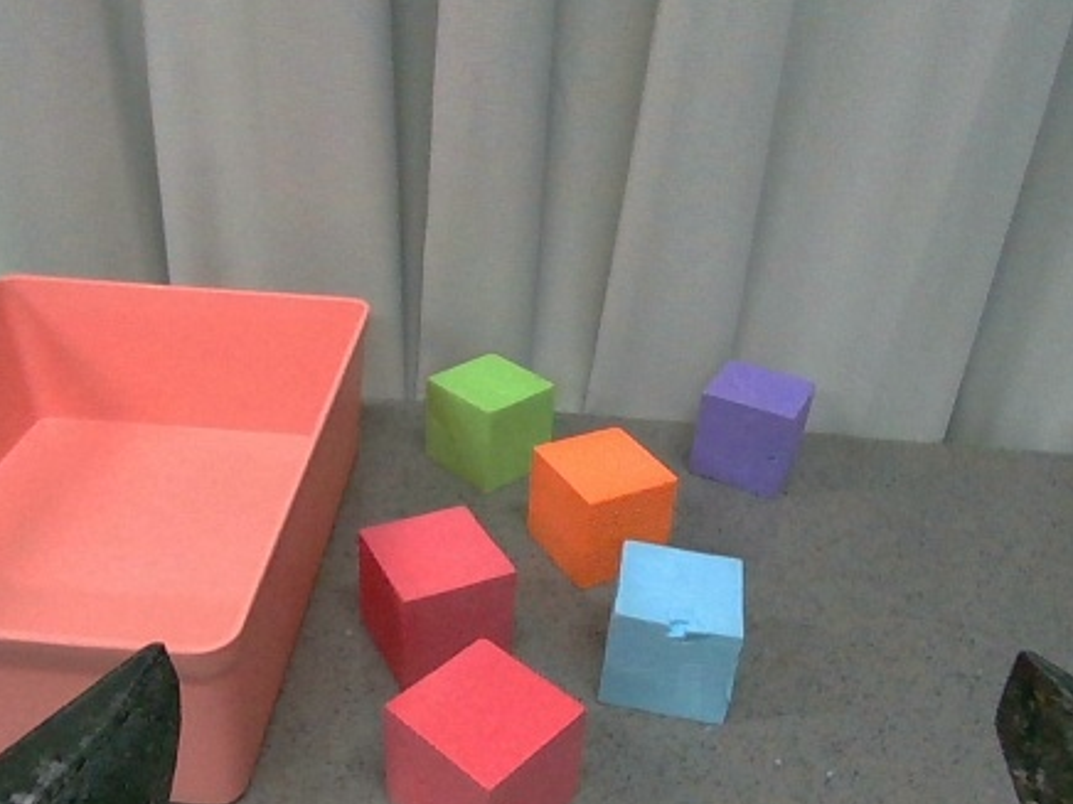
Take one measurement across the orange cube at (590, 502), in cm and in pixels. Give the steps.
Actual span: about 8.3 cm
Endpoints: (538, 538), (656, 457)
Span in the image = sqrt((656 - 538)^2 + (538 - 457)^2) = 143 px
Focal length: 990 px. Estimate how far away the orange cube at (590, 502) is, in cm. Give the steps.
Depth = focal length * actual span / span in the image = 990 * 8.3 / 143 = 57.5 cm
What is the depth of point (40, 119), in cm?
63.7
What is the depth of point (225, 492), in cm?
61.4
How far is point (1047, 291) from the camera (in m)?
0.664
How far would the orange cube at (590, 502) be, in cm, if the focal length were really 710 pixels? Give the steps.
Depth = focal length * actual span / span in the image = 710 * 8.3 / 143 = 41.2 cm
